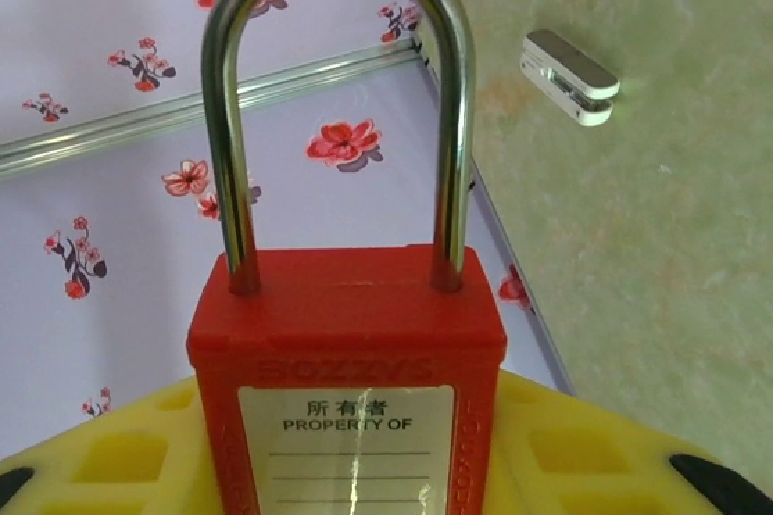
[request] With the photo rotated by two full turns, is the small white block at (569, 77) to the right or left of the red padlock?
[reply] Right
[request] To approach the small white block at (569, 77) from the side away from the red padlock, do I come in from the right or left, in the camera view?
[reply] Right
[request] If the two objects were actually the same size, which would look smaller in the image, the small white block at (569, 77) or the red padlock?
[reply] The small white block
